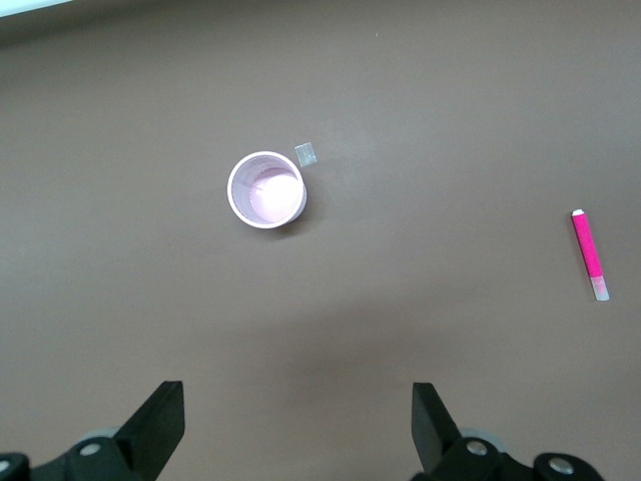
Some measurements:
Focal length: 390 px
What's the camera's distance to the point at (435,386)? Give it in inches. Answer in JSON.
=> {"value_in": 21.9}
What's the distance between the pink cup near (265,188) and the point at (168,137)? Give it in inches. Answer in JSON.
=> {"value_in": 6.2}
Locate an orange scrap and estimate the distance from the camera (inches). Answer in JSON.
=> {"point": null, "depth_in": null}
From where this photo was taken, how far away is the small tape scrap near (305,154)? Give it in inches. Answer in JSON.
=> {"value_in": 21.4}
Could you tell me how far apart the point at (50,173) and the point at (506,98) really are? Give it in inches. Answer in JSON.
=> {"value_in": 25.8}
